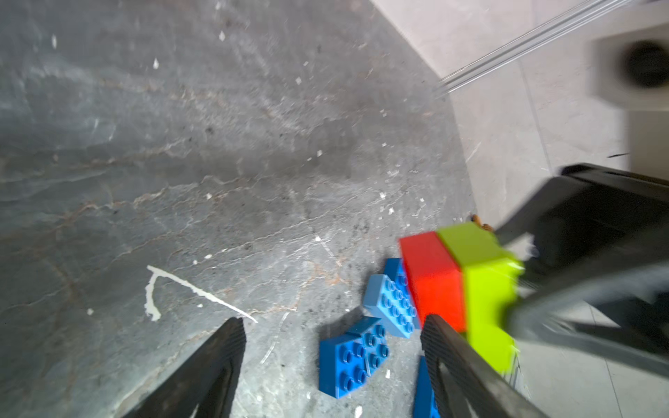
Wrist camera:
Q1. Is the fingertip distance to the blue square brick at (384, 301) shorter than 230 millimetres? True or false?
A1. True

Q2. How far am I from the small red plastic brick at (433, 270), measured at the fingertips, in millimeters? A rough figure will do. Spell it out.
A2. Forty-seven millimetres

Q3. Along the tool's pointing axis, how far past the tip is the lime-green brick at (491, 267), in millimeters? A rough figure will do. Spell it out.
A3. Nine millimetres

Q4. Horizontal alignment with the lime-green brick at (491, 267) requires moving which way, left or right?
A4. Right

